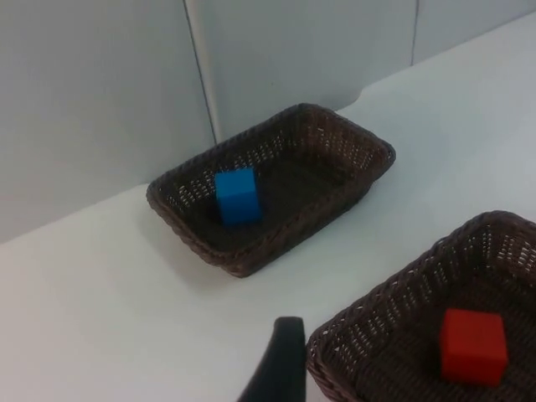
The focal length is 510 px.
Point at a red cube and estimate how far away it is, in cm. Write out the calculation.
Pixel: (471, 338)
Endpoints: (469, 382), (478, 313)
Span in the image = sqrt((478 - 469)**2 + (382 - 313)**2) = 70 px
Real span ~ 6.6 cm
Depth = focal length * real span / span in the image = 510 * 6.6 / 70 = 48.1 cm
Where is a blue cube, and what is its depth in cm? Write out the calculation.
Pixel: (237, 197)
Endpoints: (232, 171), (242, 223)
Span in the image = sqrt((242 - 232)**2 + (223 - 171)**2) = 53 px
Real span ~ 6.8 cm
Depth = focal length * real span / span in the image = 510 * 6.8 / 53 = 65.4 cm
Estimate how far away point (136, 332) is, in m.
0.587
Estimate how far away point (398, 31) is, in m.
0.879
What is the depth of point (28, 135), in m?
0.649
